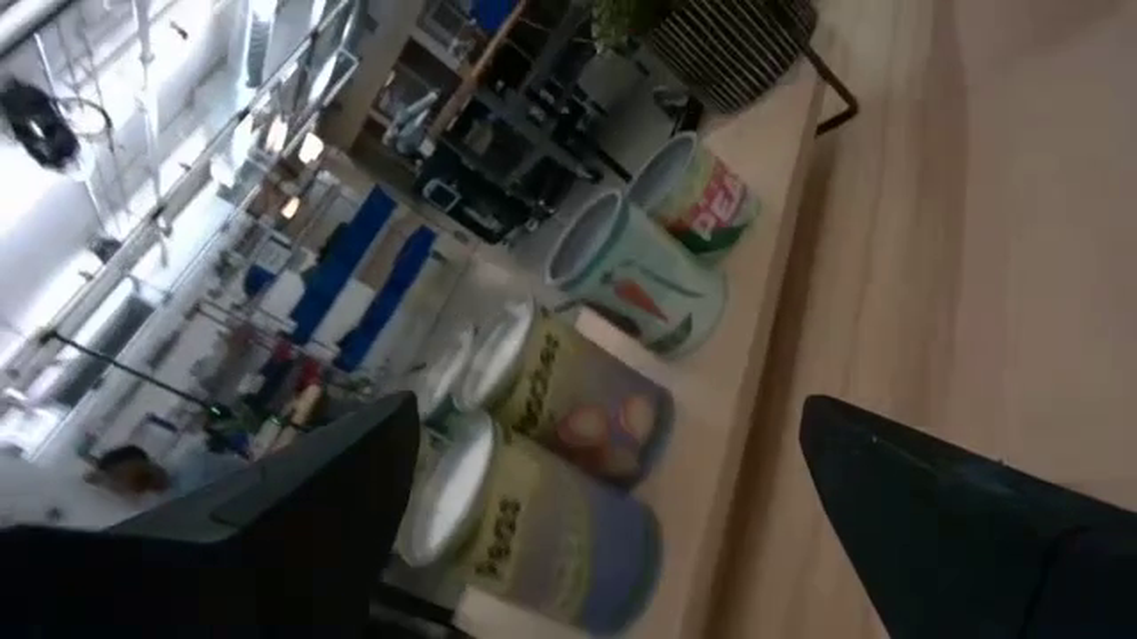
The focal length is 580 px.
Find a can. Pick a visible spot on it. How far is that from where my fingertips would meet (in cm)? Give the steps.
Where the fingertips would meet: pixel (625, 425), depth ≈ 11.0 cm
Can: pixel (546, 538), depth ≈ 22.7 cm
Forward = object depth - fingertip depth = 22.7 - 11.0 = 11.7 cm
Right of the fingertips ≈ -2.0 cm
Down from the fingertips ≈ 6.5 cm
Total distance = √(forward² + right² + down²) = √(11.7² + (-2.0)² + 6.5²) = 13.5 cm
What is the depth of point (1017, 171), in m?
0.276
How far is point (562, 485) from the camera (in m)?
0.248
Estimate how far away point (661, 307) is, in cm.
30.9
